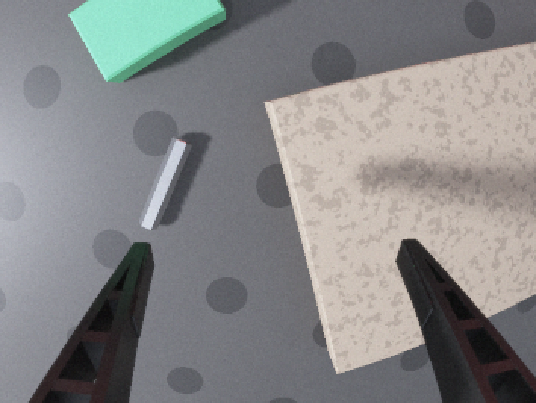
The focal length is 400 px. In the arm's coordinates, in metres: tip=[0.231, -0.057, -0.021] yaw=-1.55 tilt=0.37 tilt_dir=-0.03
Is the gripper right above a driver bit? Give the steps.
Driver bit: at (165, 182)
Going straight down, the gripper lands at: (259, 193)
Gap right in the picture: about -0.037 m
Gap up in the picture: about 0.007 m
Picture right, in the arm's axes = (cos(yaw), sin(yaw)) = (cos(-1.55), sin(-1.55)) = (0.021, -1.000)
Picture up, in the arm's axes = (-sin(yaw), cos(yaw)) = (1.000, 0.021)
Move = gap right * picture right + gap up * picture up = -0.037 * (0.021, -1.000) + 0.007 * (1.000, 0.021) = (0.006, 0.037) m
Target = tip + move = (0.231, -0.057) + (0.006, 0.037) = (0.237, -0.020) m
Distance to move = sqrt(0.006^2 + 0.037^2) = 0.037 m
Lined up (within 0.02 m)? 0.037 >= 0.02, so no
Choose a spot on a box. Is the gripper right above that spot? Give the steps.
Box: at (442, 184)
Going straight down, the gripper lands at: (259, 193)
Gap right in the picture: about 0.070 m
Gap up in the picture: about 0.008 m
Picture right, in the arm's axes = (cos(yaw), sin(yaw)) = (cos(-1.55), sin(-1.55)) = (0.021, -1.000)
Picture up, in the arm's axes = (-sin(yaw), cos(yaw)) = (1.000, 0.021)
Move = gap right * picture right + gap up * picture up = 0.070 * (0.021, -1.000) + 0.008 * (1.000, 0.021) = (0.009, -0.070) m
Target = tip + move = (0.231, -0.057) + (0.009, -0.070) = (0.240, -0.127) m
Distance to move = sqrt(0.009^2 + (-0.070)^2) = 0.071 m
Lined up (within 0.02 m)? 0.071 >= 0.02, so no
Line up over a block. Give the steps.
Block: at (147, 14)
Going straight down, the gripper lands at: (259, 193)
Gap right in the picture: about -0.041 m
Gap up in the picture: about 0.069 m
Picture right, in the arm's axes = (cos(yaw), sin(yaw)) = (cos(-1.55), sin(-1.55)) = (0.021, -1.000)
Picture up, in the arm's axes = (-sin(yaw), cos(yaw)) = (1.000, 0.021)
Move = gap right * picture right + gap up * picture up = -0.041 * (0.021, -1.000) + 0.069 * (1.000, 0.021) = (0.068, 0.042) m
Target = tip + move = (0.231, -0.057) + (0.068, 0.042) = (0.299, -0.015) m
Distance to move = sqrt(0.068^2 + 0.042^2) = 0.080 m
Lined up before moving (within 0.02 m)? 0.080 >= 0.02, so no
